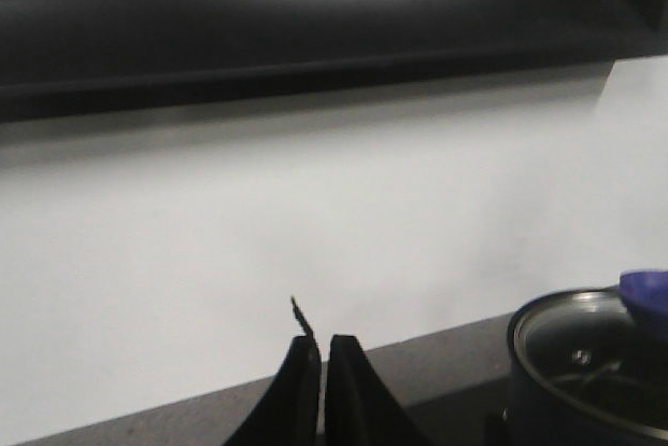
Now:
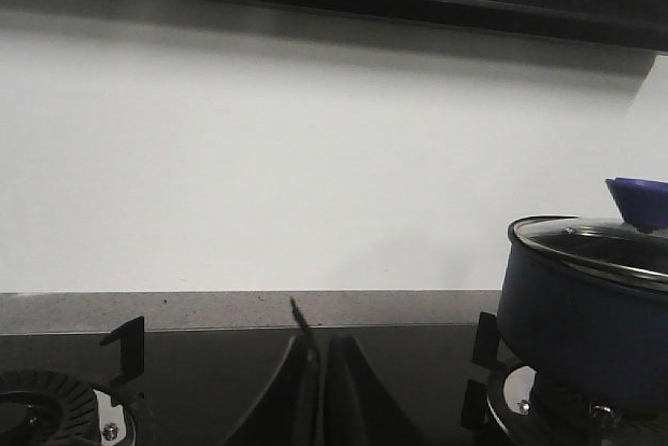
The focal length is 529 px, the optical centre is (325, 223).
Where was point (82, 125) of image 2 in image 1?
out of view
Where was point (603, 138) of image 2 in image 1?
[573, 148]
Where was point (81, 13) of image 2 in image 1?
out of view
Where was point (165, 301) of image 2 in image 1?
[131, 430]
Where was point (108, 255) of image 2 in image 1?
[55, 396]
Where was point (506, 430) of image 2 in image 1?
out of view
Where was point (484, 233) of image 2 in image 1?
[463, 269]
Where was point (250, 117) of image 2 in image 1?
[187, 215]
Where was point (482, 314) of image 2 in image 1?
[486, 414]
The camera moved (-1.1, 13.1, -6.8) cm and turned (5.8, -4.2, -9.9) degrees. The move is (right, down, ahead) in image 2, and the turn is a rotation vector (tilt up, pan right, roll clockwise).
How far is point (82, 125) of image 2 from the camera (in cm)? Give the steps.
In image 1: out of view, so can't triangulate
Depth ≈ 51.1 cm
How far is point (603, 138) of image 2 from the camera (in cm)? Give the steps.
In image 1: (573, 148)
Lens distortion: small
Corrected for the turn = (573, 148) rotated by (-5.8, 4.2, 9.9) degrees = (625, 248)
Shift in y = 248 - 138 = 110 px
Pixels from centre = 248 - 223 = 25 px
Depth = (focal length · move down - pixels from centre · move ahead) / shift = (529 · 13.1 - 25 · (-6.8)) / 110 = (6929.9 - (-170)) / 110 = 7099.9 / 110 = 64.5 cm
